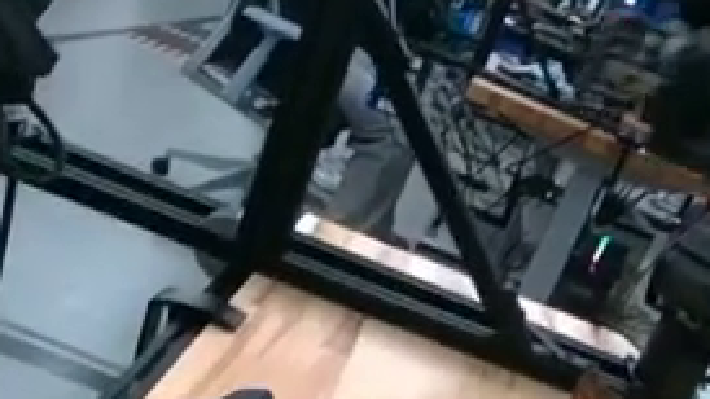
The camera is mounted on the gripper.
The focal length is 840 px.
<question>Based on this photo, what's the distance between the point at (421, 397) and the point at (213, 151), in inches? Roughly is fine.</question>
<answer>About 104 in.</answer>
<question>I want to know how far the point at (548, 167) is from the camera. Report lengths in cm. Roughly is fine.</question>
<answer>About 241 cm.</answer>
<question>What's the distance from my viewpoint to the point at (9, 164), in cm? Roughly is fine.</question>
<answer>About 70 cm.</answer>
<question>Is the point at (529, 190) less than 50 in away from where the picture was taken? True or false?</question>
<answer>False.</answer>
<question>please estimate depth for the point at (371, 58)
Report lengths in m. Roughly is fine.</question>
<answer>About 0.64 m.</answer>
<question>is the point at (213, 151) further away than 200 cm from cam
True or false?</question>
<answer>True.</answer>
